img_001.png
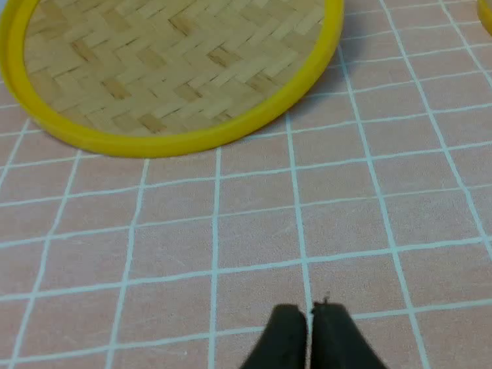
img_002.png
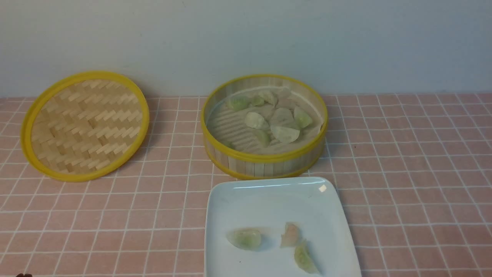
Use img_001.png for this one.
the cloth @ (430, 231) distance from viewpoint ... 0.31 m.
